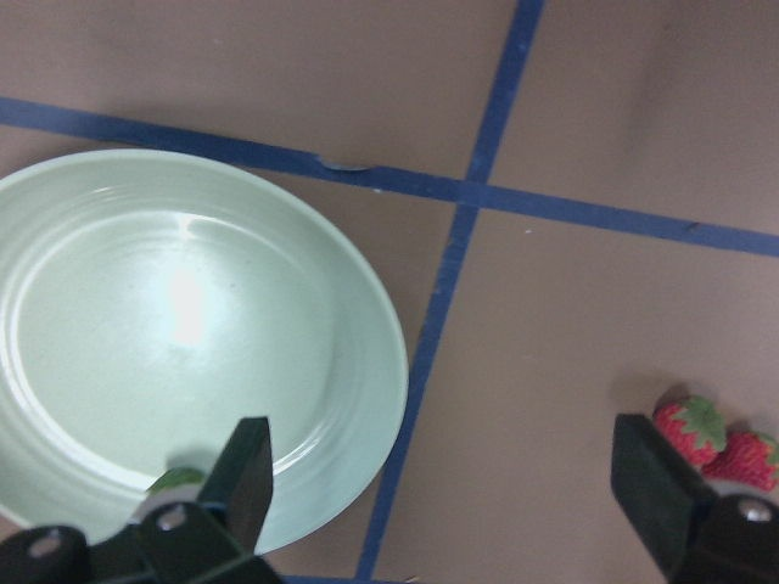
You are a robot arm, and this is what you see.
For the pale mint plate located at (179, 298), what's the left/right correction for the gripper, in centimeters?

left: 10.2

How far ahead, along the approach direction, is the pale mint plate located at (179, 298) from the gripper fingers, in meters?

0.076

